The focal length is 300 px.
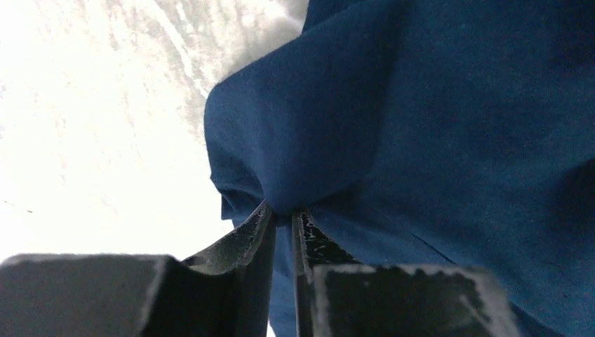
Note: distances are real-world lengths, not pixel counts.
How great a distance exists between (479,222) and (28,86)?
0.802 ft

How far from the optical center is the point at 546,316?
5.14 inches

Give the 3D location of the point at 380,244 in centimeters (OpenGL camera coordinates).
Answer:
(4.0, -3.5, -14.5)

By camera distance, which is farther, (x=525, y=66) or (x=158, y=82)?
(x=158, y=82)

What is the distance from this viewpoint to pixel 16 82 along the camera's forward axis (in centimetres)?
17.5

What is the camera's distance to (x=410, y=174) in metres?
0.119

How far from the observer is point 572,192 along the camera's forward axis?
0.101 meters

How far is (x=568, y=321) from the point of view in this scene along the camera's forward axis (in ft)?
0.420

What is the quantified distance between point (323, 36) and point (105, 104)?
0.412 ft

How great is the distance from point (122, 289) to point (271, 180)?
0.103m

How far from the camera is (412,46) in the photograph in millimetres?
97

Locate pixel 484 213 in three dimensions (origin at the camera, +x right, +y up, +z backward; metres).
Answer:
(0.073, -0.017, -0.116)

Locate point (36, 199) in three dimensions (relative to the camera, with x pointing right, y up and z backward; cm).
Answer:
(-21.7, -2.4, -24.9)

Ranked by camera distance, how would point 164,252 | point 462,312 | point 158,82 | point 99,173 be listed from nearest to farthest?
point 462,312
point 158,82
point 99,173
point 164,252

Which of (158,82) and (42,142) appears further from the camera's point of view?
(42,142)

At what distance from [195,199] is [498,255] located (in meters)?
0.153

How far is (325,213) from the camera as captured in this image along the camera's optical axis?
0.144 meters

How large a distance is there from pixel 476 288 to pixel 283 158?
0.100m

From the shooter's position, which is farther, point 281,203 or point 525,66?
point 281,203

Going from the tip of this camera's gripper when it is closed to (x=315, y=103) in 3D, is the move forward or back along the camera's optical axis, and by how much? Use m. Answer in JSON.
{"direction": "back", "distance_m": 0.035}

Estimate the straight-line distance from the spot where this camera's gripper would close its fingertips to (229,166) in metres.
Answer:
0.034

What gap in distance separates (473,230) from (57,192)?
277 millimetres

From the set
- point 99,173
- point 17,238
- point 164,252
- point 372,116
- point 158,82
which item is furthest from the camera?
point 17,238

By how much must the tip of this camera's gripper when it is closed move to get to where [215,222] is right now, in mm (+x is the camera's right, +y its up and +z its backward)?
(-43, -14, -32)

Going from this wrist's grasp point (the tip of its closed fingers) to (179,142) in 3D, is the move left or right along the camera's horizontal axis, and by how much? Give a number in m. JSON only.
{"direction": "left", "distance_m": 0.054}

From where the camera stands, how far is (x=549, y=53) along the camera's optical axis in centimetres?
8.4

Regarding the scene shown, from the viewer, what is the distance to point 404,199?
0.413 ft
